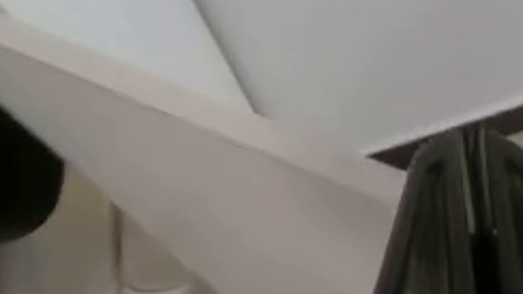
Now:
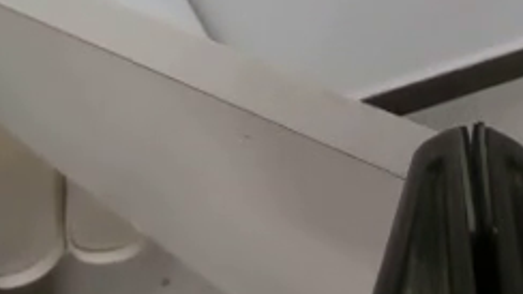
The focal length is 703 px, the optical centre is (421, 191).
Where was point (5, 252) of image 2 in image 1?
[67, 293]
